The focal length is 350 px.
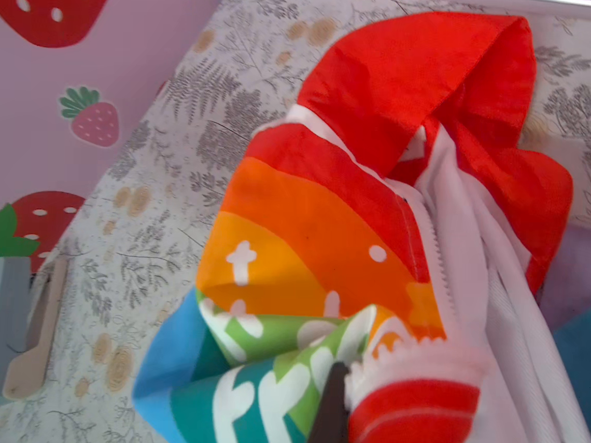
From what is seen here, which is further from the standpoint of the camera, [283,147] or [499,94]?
[499,94]

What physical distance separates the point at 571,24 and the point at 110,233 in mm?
550

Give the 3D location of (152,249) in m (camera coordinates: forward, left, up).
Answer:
(0.444, 0.159, -0.028)

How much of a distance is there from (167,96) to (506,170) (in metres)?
0.482

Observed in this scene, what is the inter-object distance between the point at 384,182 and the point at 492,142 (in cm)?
10.6

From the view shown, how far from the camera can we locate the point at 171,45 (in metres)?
0.597

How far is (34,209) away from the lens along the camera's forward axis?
59.8 centimetres

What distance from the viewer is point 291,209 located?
179 millimetres

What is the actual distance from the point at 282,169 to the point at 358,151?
0.176 feet

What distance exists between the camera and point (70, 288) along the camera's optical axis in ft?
1.669

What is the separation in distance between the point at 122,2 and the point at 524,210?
592 millimetres

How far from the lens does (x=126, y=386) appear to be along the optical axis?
1.300ft

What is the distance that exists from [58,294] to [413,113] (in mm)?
492

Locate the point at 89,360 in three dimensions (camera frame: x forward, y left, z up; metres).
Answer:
(0.442, 0.217, -0.138)

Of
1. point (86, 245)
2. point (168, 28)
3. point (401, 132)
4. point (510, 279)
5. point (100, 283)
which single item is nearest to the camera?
point (510, 279)

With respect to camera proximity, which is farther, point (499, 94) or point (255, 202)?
point (499, 94)

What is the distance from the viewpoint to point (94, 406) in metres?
0.414

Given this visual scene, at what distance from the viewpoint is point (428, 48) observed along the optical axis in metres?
0.240

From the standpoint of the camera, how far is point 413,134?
0.766ft

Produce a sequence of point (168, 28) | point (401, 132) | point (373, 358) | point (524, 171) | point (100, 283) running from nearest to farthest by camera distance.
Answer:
1. point (373, 358)
2. point (524, 171)
3. point (401, 132)
4. point (100, 283)
5. point (168, 28)

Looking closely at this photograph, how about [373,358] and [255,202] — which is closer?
[373,358]

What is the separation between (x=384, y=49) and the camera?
0.245m

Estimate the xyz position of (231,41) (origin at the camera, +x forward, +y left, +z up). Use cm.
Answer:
(49.5, 8.6, 23.9)
